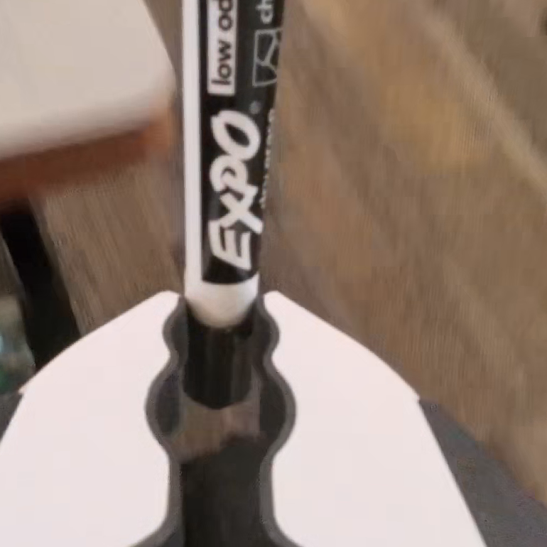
<question>Give the 3D distance separating the marker at 235,65 and the surface at 130,260. [inches] Format: JSON</question>
<answer>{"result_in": 35.8}</answer>
<question>Where along the depth axis is the surface at 540,97, counting from the camera? [inches] Format: JSON</question>
<answer>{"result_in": 53.0}</answer>
<question>Between the surface at 126,231 and the surface at 540,97, how far is it? [inches] Format: JSON</question>
<answer>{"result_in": 37.4}</answer>
<question>Give me the range from the camera to the marker at 235,65. [inches] Format: JSON</question>
<answer>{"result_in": 4.0}</answer>
<question>Depth of the surface at 517,266 from the viewer? [inches] Format: JSON</question>
<answer>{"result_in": 43.9}</answer>
